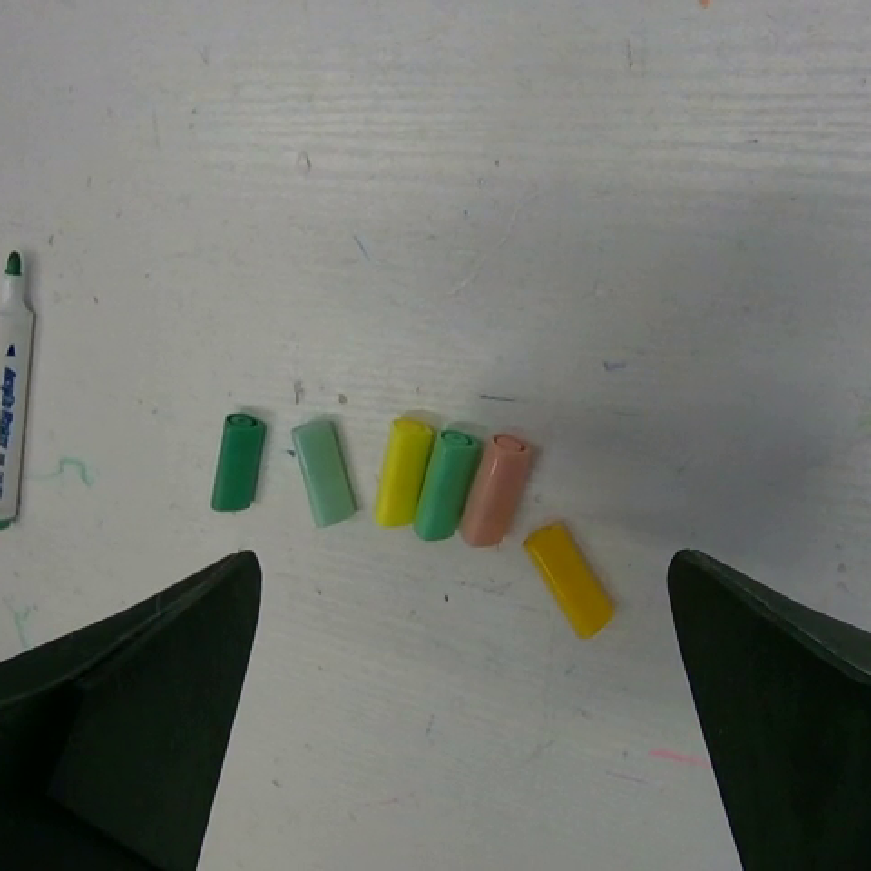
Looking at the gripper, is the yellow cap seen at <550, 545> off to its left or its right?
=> right
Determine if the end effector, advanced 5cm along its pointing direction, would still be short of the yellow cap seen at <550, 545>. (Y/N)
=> N
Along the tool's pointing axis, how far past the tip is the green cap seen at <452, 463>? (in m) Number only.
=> 0.040
